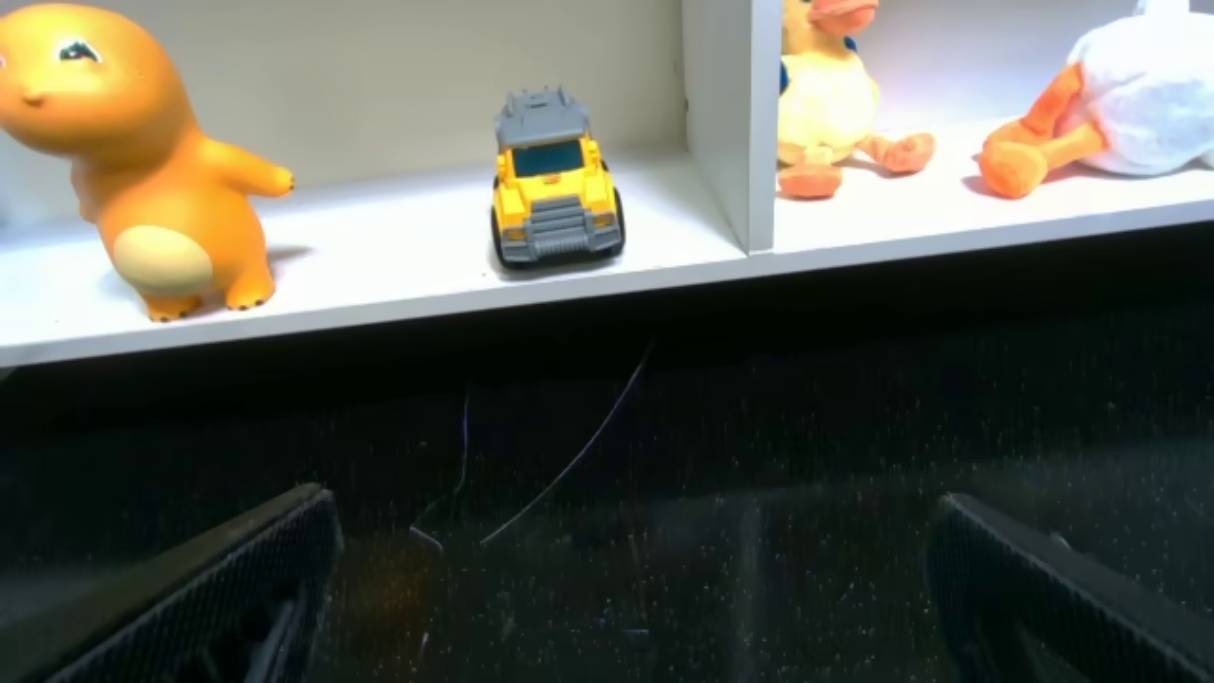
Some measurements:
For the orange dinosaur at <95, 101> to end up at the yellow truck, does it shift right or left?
right
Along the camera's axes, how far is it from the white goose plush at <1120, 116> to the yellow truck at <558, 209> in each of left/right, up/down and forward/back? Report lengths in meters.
left by 0.262, down by 0.046, back by 0.007
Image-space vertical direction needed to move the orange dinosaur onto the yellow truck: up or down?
down
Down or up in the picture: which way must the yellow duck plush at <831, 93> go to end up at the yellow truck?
down
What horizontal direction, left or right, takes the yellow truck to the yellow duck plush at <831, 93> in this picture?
right
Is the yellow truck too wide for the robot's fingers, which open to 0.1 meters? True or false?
false
